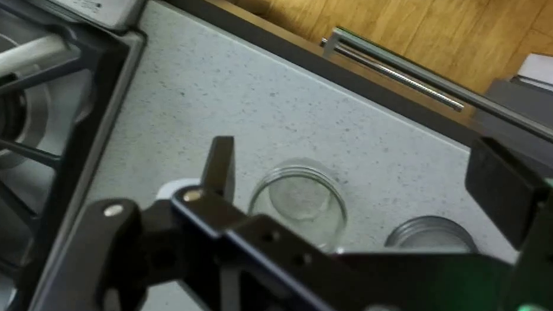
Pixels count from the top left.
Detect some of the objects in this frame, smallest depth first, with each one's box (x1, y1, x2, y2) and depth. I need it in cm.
round metal lid: [385, 216, 478, 252]; 41.8 cm
clear glass jar: [248, 158, 348, 252]; 42.6 cm

